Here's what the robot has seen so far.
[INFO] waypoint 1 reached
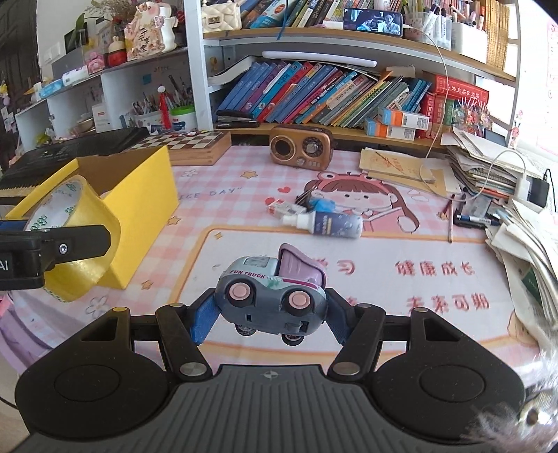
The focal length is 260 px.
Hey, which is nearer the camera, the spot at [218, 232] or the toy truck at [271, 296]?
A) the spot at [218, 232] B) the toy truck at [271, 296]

B

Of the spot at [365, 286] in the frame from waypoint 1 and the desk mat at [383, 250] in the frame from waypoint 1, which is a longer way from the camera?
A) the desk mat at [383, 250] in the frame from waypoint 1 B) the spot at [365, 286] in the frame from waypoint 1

A

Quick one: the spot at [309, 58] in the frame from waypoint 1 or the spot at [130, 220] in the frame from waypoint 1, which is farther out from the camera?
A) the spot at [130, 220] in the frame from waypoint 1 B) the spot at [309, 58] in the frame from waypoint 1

B

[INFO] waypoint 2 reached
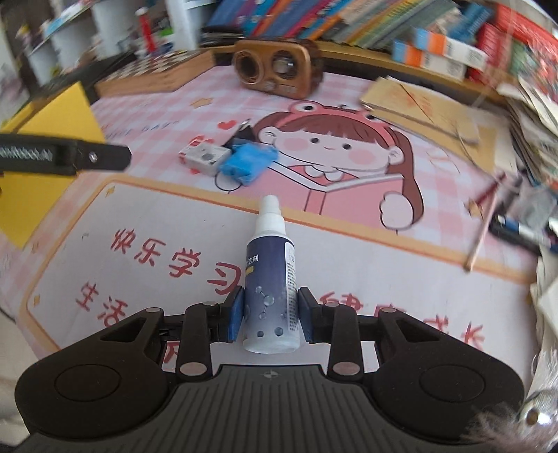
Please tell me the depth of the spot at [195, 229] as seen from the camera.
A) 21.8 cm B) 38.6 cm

A

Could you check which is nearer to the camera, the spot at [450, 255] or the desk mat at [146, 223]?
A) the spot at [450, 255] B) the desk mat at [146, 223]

A

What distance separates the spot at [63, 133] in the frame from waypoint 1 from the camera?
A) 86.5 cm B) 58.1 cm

A

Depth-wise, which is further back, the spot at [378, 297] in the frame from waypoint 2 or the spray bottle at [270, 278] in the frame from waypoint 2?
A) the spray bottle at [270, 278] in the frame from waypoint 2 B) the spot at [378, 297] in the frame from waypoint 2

B

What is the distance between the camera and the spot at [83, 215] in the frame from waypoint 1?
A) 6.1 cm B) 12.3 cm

B

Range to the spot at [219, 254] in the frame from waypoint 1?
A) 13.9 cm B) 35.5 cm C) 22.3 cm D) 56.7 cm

B

